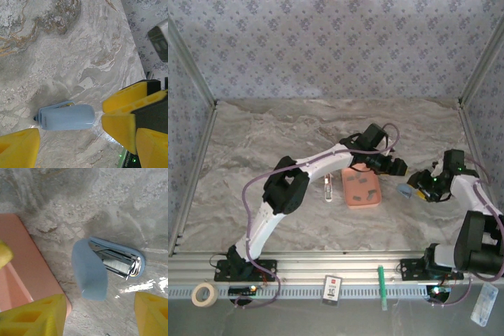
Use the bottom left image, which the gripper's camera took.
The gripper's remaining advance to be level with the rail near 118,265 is four centimetres.
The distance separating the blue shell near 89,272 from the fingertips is two centimetres.
